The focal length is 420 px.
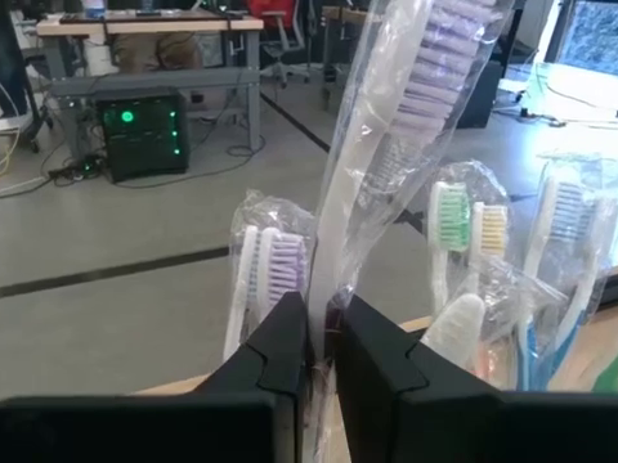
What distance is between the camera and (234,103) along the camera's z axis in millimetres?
3541

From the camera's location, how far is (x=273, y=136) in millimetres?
3447

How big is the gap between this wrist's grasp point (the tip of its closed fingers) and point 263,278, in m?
0.044

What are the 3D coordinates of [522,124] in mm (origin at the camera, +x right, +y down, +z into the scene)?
(1905, -965, 3857)

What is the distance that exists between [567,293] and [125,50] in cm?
308.8

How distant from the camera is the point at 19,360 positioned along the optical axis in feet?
4.524

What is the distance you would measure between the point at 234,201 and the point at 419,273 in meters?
1.151

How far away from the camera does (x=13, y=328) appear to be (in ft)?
4.922

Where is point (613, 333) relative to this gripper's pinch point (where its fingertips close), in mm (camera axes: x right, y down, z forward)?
(254, 67, 256)

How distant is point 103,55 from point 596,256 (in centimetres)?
306.7

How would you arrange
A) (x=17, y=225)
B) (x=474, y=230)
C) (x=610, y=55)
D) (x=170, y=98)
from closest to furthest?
1. (x=474, y=230)
2. (x=17, y=225)
3. (x=170, y=98)
4. (x=610, y=55)

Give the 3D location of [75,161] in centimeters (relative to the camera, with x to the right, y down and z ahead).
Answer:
(-161.4, -48.5, 276.8)

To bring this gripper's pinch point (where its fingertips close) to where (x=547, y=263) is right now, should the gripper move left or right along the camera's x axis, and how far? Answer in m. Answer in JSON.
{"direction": "right", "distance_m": 0.104}

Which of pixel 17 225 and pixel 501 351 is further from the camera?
pixel 17 225

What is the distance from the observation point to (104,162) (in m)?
2.809

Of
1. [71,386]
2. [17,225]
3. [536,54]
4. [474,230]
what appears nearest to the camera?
[474,230]

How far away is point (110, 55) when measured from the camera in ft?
8.684

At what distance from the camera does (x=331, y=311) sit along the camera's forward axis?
9.1 centimetres

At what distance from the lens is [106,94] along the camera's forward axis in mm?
2503

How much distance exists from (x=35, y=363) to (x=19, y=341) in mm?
150

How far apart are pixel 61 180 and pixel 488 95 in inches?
133.44

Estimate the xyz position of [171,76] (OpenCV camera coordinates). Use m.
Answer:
(-0.907, -1.024, 2.696)

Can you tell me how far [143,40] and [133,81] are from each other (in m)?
0.346

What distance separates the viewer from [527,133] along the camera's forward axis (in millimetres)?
3618

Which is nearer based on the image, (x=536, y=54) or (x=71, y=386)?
(x=71, y=386)

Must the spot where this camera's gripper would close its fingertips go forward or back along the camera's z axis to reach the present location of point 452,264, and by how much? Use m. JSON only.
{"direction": "forward", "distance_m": 0.085}

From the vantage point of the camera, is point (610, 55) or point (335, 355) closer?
point (335, 355)
